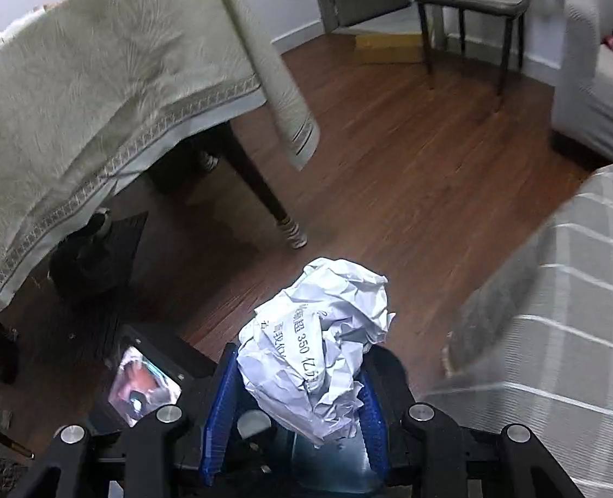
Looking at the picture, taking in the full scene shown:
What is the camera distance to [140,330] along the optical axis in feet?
0.599

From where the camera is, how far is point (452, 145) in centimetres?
97.7

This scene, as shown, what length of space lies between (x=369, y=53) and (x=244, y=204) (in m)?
1.059

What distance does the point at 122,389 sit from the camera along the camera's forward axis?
0.532ft

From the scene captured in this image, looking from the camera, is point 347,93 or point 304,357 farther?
point 347,93

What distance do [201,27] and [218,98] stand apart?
0.366 feet

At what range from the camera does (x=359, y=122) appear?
3.774 feet

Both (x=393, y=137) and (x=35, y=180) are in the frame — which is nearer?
(x=35, y=180)

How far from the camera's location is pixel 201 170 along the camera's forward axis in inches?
46.72

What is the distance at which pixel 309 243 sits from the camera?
86.4cm

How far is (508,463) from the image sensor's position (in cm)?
5.5

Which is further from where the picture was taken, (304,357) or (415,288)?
(415,288)

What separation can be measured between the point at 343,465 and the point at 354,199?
0.672 meters

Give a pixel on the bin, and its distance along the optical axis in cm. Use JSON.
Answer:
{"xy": [328, 461], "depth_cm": 51.7}

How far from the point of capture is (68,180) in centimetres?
35.3

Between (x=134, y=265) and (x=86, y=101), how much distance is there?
2.454 ft

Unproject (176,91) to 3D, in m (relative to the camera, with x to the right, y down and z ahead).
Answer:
(-0.178, -0.222, 0.406)

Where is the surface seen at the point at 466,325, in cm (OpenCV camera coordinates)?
(16.2, 7.5, 30.6)
